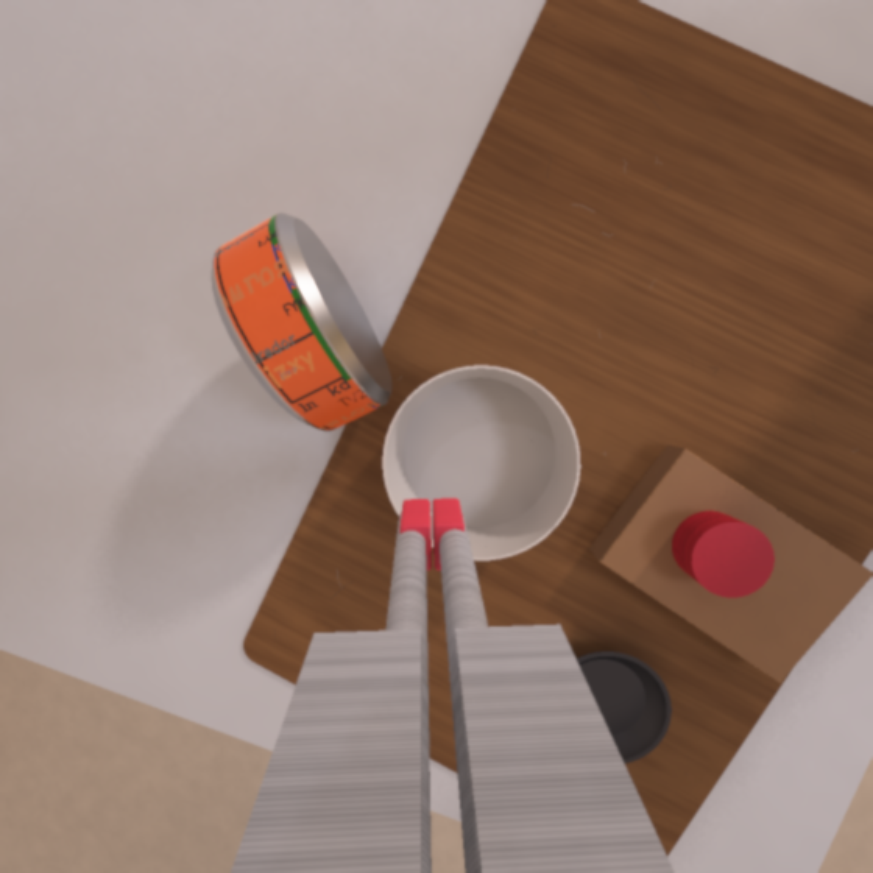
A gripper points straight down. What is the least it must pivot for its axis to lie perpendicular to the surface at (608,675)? about 0°
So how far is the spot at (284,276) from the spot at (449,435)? about 0.11 metres
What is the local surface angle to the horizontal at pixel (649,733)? about 49°
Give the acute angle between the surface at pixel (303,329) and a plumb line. about 73°
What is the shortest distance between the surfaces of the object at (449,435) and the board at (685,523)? about 0.04 metres
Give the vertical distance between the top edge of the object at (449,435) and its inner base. about 0.04 metres
